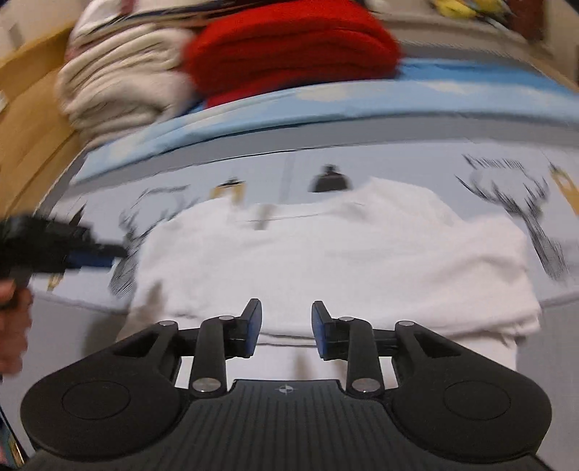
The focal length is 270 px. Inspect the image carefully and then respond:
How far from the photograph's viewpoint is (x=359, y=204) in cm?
34.9

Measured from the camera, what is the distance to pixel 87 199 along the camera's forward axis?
22.74 inches

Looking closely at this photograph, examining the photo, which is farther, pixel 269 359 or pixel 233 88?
pixel 233 88

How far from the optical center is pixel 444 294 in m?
0.246

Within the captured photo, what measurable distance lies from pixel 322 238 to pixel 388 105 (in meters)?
0.353

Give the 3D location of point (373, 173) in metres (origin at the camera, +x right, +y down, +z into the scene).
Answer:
(0.129, -0.105, 0.383)

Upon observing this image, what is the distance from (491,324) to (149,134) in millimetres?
848

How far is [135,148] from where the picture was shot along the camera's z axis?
64.3 centimetres

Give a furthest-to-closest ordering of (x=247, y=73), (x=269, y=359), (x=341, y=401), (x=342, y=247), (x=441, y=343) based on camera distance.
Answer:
(x=247, y=73)
(x=342, y=247)
(x=269, y=359)
(x=441, y=343)
(x=341, y=401)

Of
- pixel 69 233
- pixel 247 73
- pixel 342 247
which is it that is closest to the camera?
pixel 69 233

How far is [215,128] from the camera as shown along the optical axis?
0.557 m

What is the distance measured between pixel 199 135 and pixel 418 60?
2.350 ft

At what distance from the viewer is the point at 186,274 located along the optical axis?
1.119ft

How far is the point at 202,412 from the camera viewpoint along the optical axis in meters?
0.047

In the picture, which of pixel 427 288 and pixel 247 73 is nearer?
pixel 427 288

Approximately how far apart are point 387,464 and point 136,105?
0.917 m

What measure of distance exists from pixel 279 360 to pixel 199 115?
635 millimetres

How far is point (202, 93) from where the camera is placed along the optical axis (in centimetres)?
66.0

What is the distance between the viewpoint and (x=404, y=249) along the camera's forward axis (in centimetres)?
29.2

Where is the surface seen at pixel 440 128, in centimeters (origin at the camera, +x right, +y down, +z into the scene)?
(29.2, -21.9, 42.1)

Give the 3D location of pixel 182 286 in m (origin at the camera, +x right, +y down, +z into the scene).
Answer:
(-0.136, 0.055, 0.331)

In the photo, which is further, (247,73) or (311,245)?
(247,73)

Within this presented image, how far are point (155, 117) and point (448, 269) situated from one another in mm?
821
